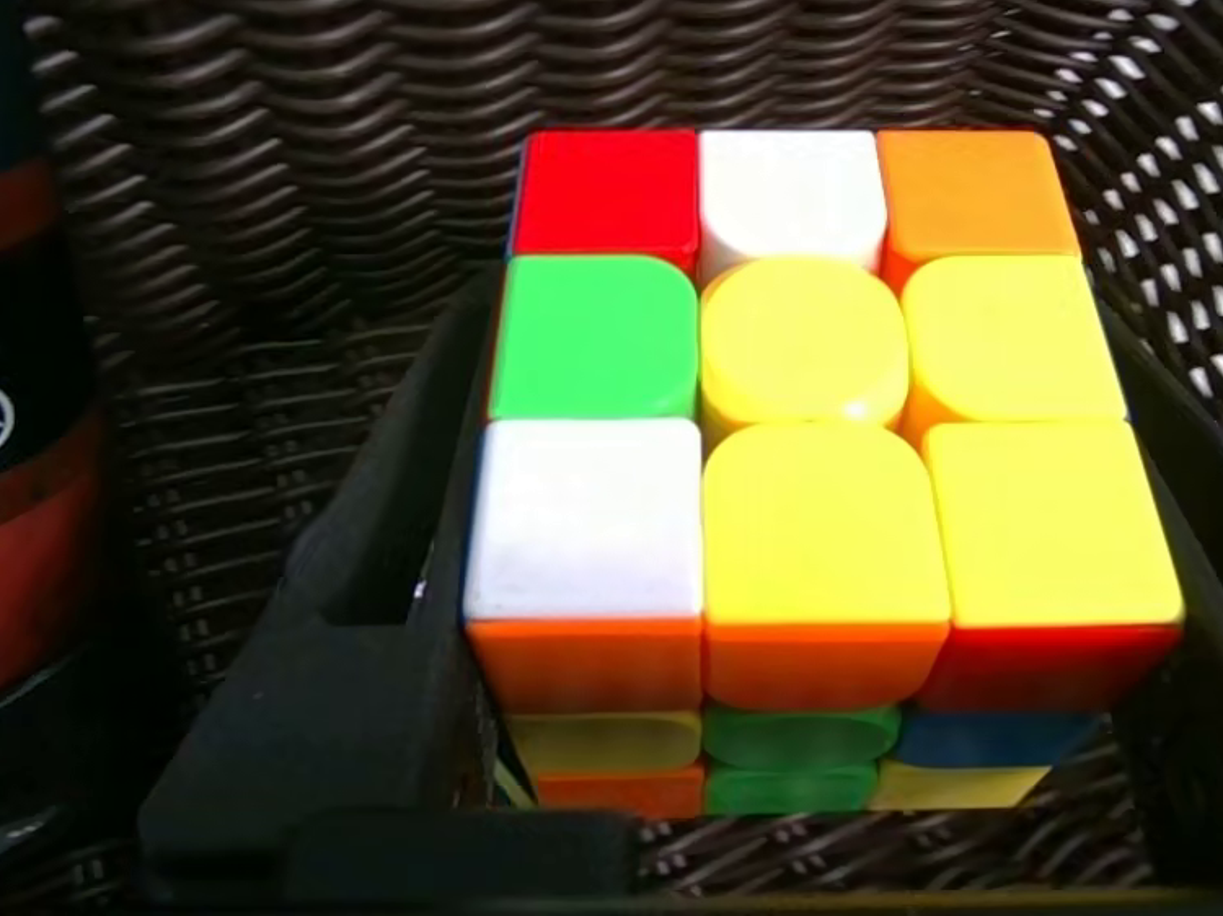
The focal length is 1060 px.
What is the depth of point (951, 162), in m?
0.113
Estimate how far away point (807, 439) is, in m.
0.093
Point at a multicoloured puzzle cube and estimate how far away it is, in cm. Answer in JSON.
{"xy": [821, 592], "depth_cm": 8.5}
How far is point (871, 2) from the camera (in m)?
0.175
